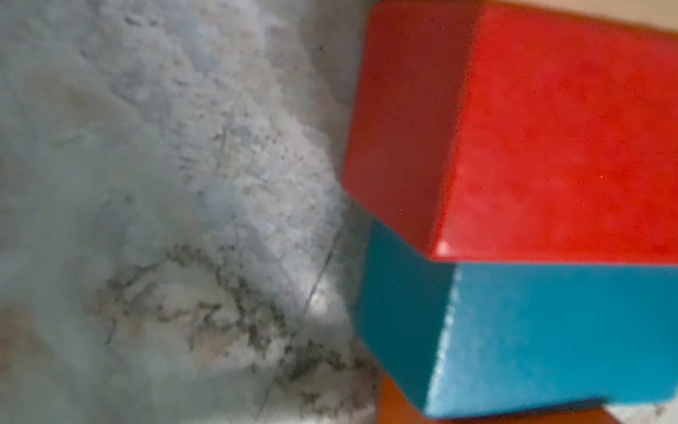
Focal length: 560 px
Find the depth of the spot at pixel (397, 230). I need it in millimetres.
It's 77 mm away.
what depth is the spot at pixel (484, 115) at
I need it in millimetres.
I'd say 67 mm.
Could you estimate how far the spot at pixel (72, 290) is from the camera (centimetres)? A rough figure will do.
Somewhere near 8 cm.
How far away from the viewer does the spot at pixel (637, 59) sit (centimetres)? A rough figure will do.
Looks like 7 cm.
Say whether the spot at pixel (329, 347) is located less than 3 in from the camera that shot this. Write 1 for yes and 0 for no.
0
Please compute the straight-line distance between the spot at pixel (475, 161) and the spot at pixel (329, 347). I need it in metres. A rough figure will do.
I get 0.05 m.
